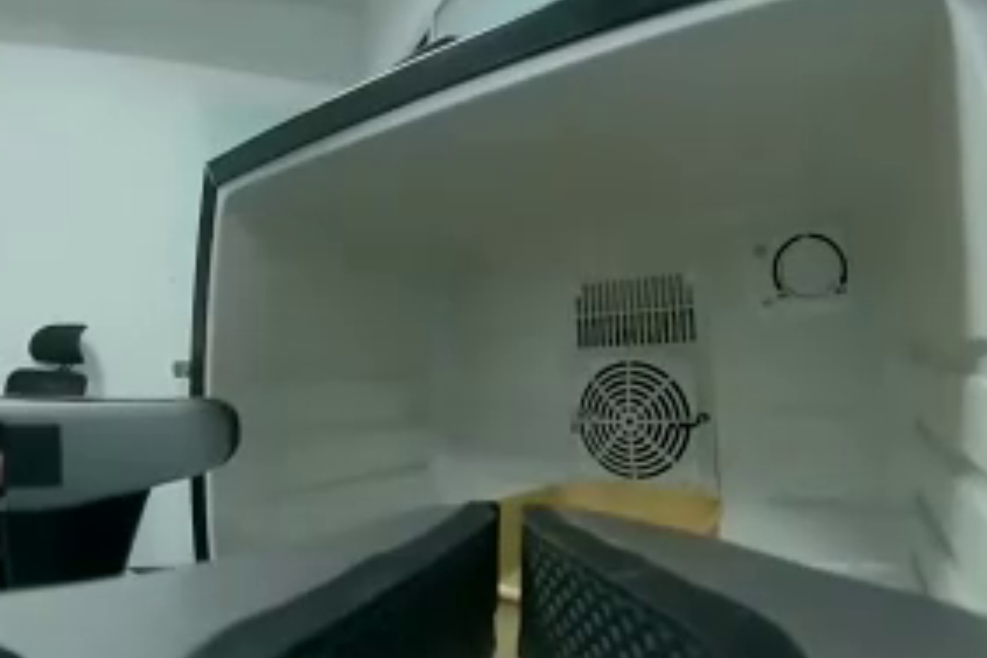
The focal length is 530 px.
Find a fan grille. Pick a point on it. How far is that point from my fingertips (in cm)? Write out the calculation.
Where the fingertips would meet: pixel (479, 510), depth ≈ 10.7 cm
Fan grille: pixel (631, 414), depth ≈ 34.6 cm
Ahead = object depth − fingertip depth = 34.6 − 10.7 = 23.9 cm
Right of the fingertips ≈ 8.8 cm
Down from the fingertips ≈ 5.1 cm
Distance = √(ahead² + right² + down²) = √(23.9² + 8.8² + 5.1²) = 26.0 cm
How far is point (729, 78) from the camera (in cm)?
18.0
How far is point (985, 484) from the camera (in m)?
0.126
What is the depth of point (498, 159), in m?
0.253
